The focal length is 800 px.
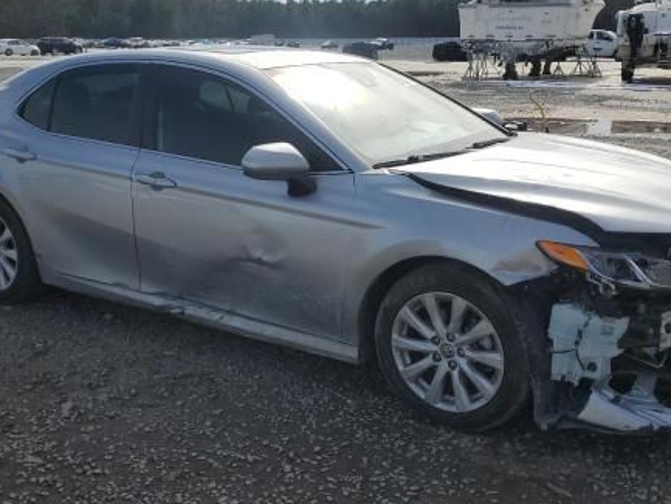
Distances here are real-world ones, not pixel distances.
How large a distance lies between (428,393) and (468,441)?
26 cm

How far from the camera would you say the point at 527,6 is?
2796cm

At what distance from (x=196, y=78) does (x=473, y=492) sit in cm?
250

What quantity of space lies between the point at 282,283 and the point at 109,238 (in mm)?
1163

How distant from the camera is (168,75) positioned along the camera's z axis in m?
4.27

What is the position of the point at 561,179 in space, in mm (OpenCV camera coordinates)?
(994, -320, 3467)

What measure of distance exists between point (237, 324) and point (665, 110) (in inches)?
541

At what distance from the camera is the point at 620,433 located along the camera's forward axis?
3001 millimetres

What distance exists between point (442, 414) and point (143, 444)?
1.27 metres

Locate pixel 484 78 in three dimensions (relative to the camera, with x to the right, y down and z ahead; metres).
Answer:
(5.43, -6.33, 28.77)

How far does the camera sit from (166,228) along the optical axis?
4.07 m

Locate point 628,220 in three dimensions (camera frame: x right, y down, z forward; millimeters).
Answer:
(1151, -122, 3100)

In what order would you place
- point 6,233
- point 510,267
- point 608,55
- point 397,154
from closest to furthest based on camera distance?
point 510,267, point 397,154, point 6,233, point 608,55

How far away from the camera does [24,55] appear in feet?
214

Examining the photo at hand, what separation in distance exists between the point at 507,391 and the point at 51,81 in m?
3.27

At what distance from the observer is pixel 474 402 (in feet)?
10.9

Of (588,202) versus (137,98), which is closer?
(588,202)

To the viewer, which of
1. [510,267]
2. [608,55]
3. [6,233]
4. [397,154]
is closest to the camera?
[510,267]

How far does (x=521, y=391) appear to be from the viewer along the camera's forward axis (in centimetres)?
319

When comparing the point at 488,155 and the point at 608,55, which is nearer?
the point at 488,155

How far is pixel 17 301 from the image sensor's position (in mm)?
4900

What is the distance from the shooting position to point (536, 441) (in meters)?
3.32

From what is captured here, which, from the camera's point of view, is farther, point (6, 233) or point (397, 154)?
point (6, 233)
